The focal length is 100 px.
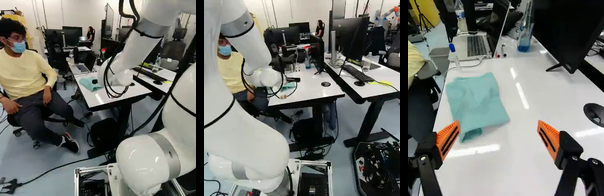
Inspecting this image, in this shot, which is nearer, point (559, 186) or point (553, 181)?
point (559, 186)

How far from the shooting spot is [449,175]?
185mm

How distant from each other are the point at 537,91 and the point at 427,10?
4423 millimetres

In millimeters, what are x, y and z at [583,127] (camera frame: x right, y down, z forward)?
(216, 82, 288)

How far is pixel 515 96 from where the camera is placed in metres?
0.344

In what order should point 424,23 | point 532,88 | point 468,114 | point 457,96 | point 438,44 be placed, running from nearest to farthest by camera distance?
point 468,114 → point 457,96 → point 532,88 → point 438,44 → point 424,23

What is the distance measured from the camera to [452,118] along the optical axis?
270 millimetres

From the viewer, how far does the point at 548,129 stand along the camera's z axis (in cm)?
14.9

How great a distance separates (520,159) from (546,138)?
10.9 cm

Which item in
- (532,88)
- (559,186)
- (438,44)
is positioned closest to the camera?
(559,186)

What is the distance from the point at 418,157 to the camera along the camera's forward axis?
90 millimetres

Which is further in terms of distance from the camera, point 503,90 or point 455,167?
point 503,90

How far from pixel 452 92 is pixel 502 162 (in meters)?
0.265

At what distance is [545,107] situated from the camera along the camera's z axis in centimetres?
32.2

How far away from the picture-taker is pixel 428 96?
1.880 ft

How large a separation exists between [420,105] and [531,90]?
57.4 centimetres

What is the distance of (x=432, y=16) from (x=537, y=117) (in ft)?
14.881

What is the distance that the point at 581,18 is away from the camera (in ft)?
1.039

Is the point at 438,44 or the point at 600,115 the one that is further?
the point at 438,44

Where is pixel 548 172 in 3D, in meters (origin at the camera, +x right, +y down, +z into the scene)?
(0.090, 0.157, 0.208)

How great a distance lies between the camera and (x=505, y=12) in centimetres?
39.9

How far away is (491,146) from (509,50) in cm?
51.8

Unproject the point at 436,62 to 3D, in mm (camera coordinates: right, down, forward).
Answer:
(-1003, -510, 1337)
